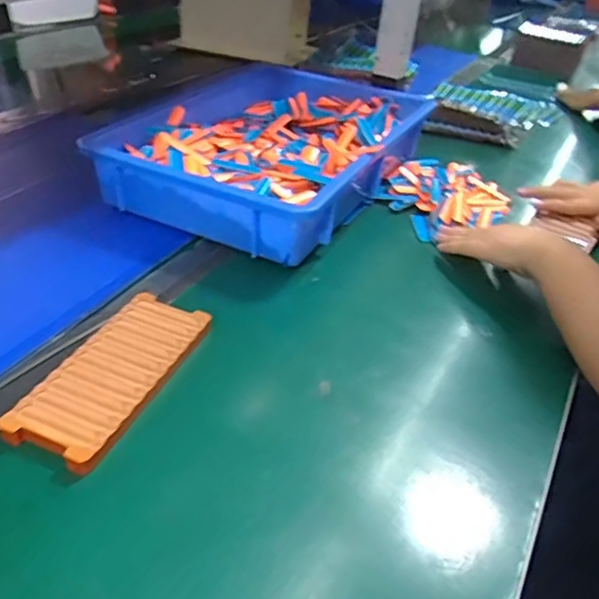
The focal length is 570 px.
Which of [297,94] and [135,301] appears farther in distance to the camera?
[297,94]

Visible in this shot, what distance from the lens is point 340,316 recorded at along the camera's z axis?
0.55 metres

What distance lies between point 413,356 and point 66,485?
0.31 m

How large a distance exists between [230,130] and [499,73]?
89.1 cm

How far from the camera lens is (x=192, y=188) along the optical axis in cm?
59.6

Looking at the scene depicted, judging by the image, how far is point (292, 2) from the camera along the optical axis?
1192 mm

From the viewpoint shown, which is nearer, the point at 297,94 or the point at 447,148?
the point at 297,94

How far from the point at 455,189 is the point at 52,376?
0.56 m

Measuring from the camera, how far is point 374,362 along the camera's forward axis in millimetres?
511

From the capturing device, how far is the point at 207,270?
0.58 metres

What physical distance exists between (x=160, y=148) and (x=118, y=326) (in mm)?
280

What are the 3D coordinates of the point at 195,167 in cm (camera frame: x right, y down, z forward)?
(-11.8, -14.9, 65.0)

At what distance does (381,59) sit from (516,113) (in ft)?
0.90

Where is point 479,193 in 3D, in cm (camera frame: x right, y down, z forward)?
(24.4, -14.4, 79.6)

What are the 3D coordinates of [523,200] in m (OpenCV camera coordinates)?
(0.291, -0.128, 0.761)

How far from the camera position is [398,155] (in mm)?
855

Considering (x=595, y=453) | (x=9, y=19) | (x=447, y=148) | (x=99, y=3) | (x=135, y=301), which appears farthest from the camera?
(x=99, y=3)

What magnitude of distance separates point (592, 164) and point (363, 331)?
2.653 feet

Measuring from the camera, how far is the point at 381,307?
569 millimetres

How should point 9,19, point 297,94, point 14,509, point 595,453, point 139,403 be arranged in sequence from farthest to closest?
point 9,19, point 297,94, point 595,453, point 139,403, point 14,509

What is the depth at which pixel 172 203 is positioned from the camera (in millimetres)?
624

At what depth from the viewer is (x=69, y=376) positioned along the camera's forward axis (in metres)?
0.43

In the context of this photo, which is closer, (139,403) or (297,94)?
(139,403)
